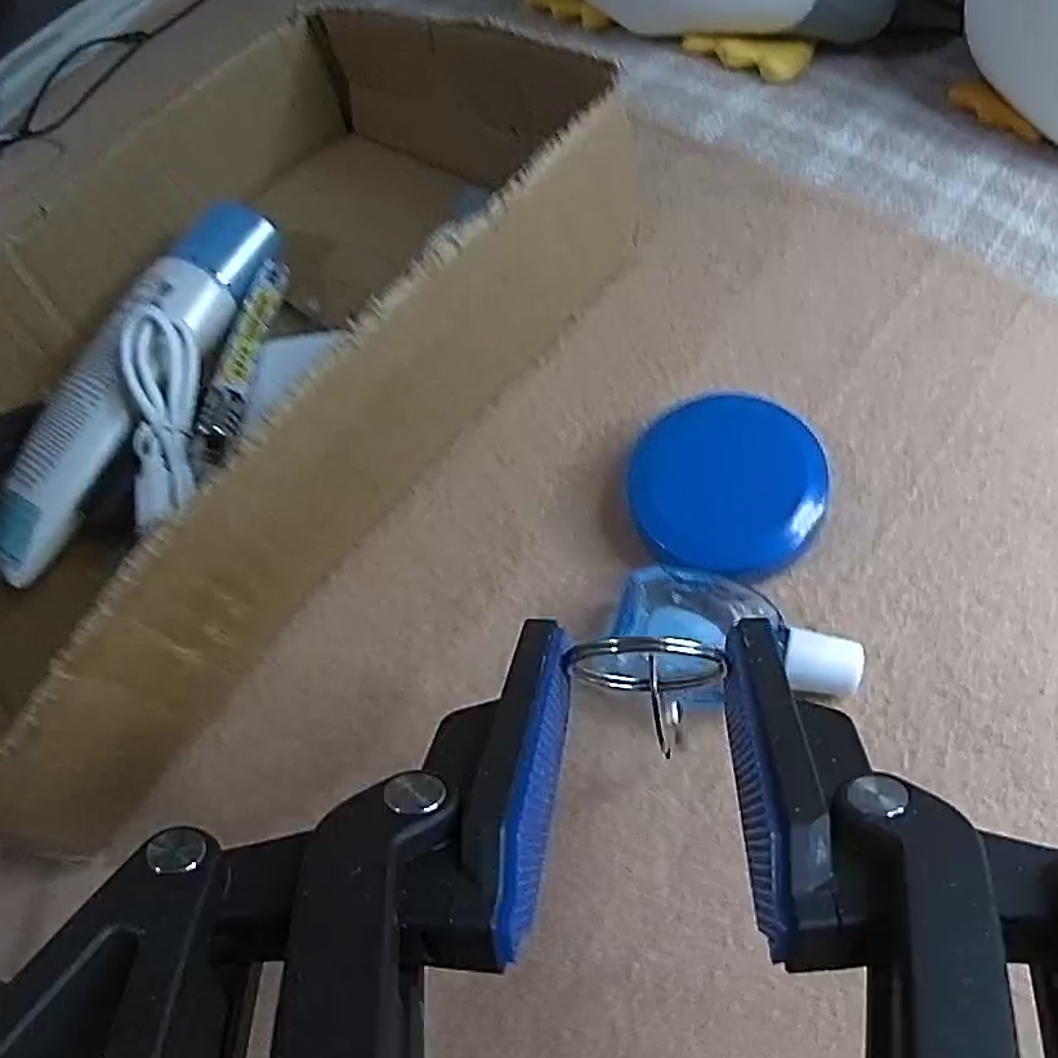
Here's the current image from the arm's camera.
Is the blue round lid at pixel (730, 481)'s width under 3.4 cm?
Nope

Need depth of the white cap at pixel (822, 661) from the camera.
It's about 16.7 cm away.

Give me the direct distance from the cardboard box at pixel (28, 714) to the white cap at pixel (822, 661).
I get 16.7 cm.

What's farther from the viewpoint: the cardboard box at pixel (28, 714) or the blue round lid at pixel (730, 481)?
The blue round lid is deeper.

